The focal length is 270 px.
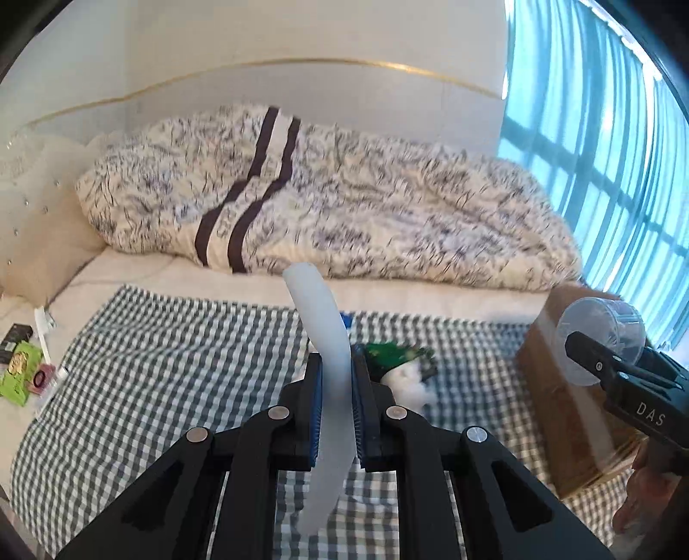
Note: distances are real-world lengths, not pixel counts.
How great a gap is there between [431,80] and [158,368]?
4.537 feet

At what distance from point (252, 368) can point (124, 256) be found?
1.848 feet

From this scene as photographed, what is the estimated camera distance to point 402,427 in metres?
0.069

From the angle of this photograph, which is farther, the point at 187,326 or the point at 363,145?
the point at 363,145

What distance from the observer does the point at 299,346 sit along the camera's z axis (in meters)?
0.385

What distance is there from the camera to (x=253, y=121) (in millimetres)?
676

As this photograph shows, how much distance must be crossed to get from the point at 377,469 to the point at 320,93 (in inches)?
50.57

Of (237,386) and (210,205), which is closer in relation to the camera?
(237,386)

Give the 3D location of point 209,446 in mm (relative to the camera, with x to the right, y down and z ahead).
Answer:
(-35, 42, 60)

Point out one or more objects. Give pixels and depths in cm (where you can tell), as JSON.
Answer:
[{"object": "checked cloth", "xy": [172, 366], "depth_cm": 32.7}, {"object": "pale curved strip", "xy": [325, 358], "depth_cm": 11.8}, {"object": "green packet", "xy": [394, 351], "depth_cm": 32.2}, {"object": "cardboard box", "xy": [560, 388]}, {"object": "white plush toy", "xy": [409, 379], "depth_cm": 30.1}]

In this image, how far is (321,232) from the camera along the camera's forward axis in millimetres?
539

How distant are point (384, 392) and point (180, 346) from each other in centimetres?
37.9

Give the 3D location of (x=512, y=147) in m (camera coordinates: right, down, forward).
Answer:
(0.954, -0.792, 1.018)

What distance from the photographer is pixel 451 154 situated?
0.714 m

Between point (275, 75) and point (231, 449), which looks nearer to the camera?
point (231, 449)

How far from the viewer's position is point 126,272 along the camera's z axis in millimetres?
511

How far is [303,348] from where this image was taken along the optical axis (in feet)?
1.259

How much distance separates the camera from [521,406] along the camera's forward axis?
0.292m
